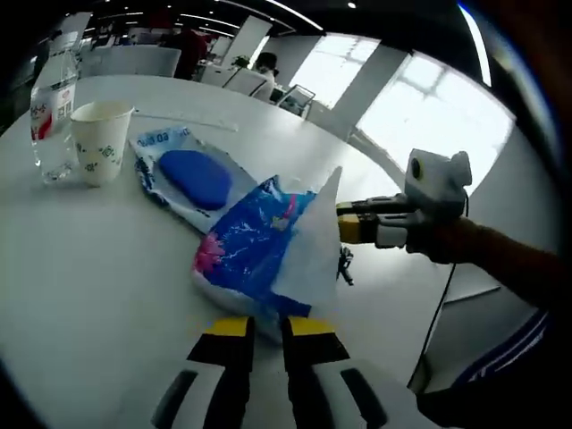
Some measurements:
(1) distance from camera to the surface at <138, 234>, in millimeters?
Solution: approximately 139 mm
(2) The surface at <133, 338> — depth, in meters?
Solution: approximately 0.088 m
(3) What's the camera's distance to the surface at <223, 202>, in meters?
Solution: approximately 0.198 m
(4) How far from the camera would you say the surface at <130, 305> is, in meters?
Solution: approximately 0.102 m
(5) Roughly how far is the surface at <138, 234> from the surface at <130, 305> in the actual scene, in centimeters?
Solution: approximately 6.6 cm
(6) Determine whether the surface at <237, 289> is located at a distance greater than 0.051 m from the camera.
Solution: yep
